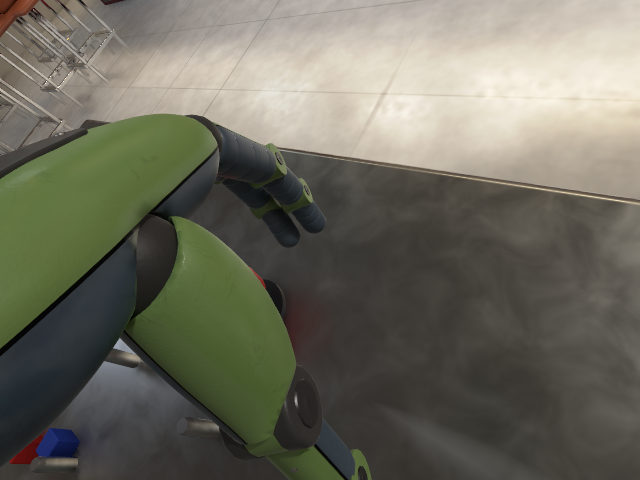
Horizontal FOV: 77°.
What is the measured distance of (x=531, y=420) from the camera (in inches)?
13.86

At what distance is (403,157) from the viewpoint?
1593 mm

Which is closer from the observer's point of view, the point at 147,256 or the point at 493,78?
the point at 147,256

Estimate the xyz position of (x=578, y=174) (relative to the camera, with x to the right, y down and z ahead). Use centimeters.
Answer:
(79.9, -20.3, 124.1)

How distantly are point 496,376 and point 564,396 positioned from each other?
0.056 m

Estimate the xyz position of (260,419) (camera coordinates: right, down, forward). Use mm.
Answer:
(-14, 42, 94)

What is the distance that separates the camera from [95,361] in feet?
0.208

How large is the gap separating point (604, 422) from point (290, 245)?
0.307 m

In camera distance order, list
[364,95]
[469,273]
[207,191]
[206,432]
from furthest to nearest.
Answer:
[364,95] > [206,432] > [469,273] > [207,191]

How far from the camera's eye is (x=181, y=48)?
311.1 cm

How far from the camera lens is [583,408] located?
339 millimetres

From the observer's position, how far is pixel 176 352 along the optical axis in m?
0.080

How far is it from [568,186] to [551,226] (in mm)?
984

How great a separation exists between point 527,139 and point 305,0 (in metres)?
1.841

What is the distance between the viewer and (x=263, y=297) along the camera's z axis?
92mm

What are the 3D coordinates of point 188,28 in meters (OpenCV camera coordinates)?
(-1.058, -1.702, 3.229)

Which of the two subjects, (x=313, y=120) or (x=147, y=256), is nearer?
(x=147, y=256)

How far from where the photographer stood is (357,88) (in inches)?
75.45

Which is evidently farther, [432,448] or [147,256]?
[432,448]

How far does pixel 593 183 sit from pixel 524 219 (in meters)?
0.989

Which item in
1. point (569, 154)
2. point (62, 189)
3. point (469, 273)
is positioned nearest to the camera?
point (62, 189)

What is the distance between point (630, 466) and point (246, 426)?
36.0cm

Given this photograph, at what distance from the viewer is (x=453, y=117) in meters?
1.568
